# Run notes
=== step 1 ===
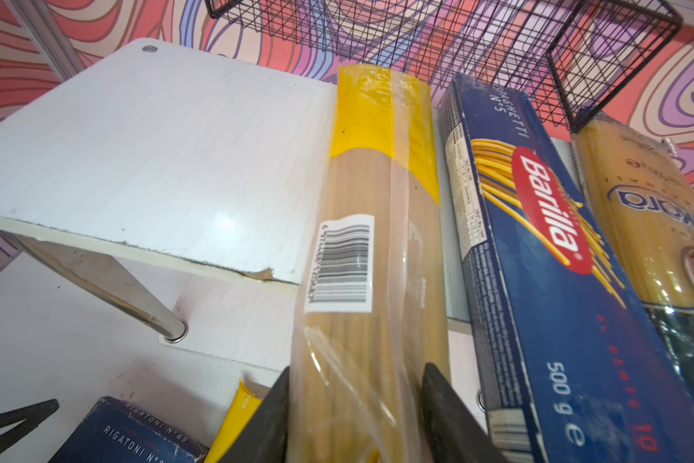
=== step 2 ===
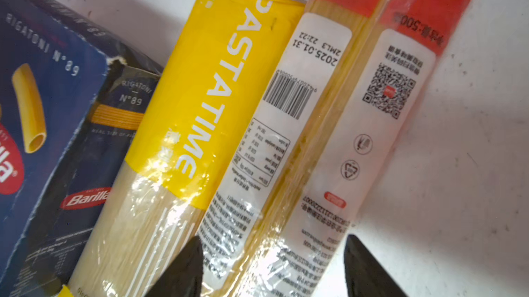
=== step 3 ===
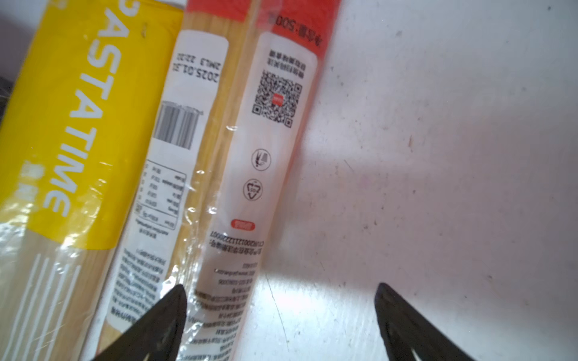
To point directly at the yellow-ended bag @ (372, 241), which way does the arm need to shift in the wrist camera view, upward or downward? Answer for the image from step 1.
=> up
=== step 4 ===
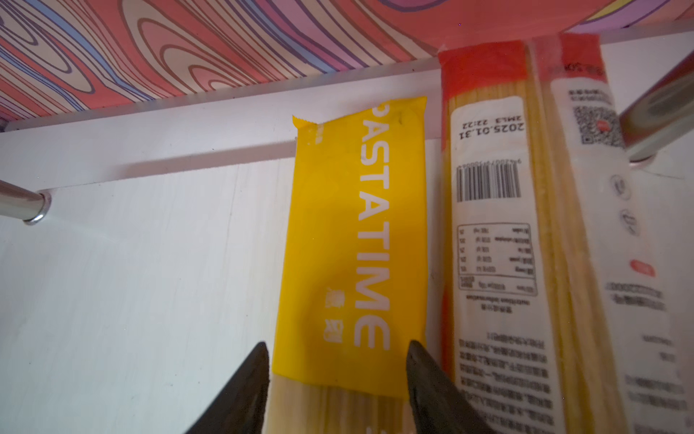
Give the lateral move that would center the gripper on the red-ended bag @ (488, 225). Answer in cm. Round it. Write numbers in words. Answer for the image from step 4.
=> eight centimetres right
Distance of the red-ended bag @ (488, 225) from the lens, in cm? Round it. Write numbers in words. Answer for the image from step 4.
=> twelve centimetres
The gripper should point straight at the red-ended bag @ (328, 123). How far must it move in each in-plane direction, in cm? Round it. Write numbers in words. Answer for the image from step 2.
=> three centimetres right; two centimetres up
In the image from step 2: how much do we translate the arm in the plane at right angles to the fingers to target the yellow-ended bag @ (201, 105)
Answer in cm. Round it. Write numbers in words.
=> four centimetres left; two centimetres up
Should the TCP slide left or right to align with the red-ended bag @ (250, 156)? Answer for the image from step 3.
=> left
